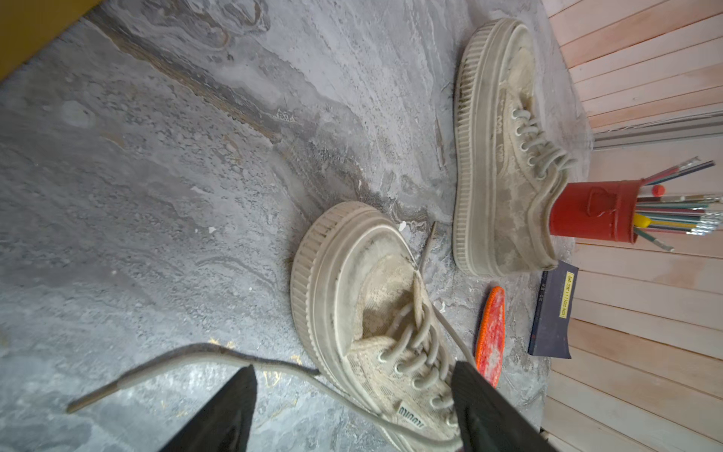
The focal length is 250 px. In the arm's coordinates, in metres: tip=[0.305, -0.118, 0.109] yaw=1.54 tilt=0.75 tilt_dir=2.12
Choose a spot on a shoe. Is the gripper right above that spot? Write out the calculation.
Shoe: pixel (513, 167)
Spot straight below the gripper: (269, 303)
Error right in the image ≈ 0.218 m
Error up in the image ≈ 0.095 m
Image right, in the arm's axes = (cos(yaw), sin(yaw)) = (cos(1.54), sin(1.54)) = (0.031, 1.000)
Image up, in the arm's axes = (-sin(yaw), cos(yaw)) = (-1.000, 0.031)
Move = error right × image right + error up × image up = 0.218 × (0.031, 1.000) + 0.095 × (-1.000, 0.031) = (-0.088, 0.221) m
Target = tip + move = (0.305, -0.118) + (-0.088, 0.221) = (0.217, 0.103) m
Length of the move = √((-0.088)² + 0.221²) = 0.238 m
Lined up (within 0.02 m)? 0.238 ≥ 0.02, so no
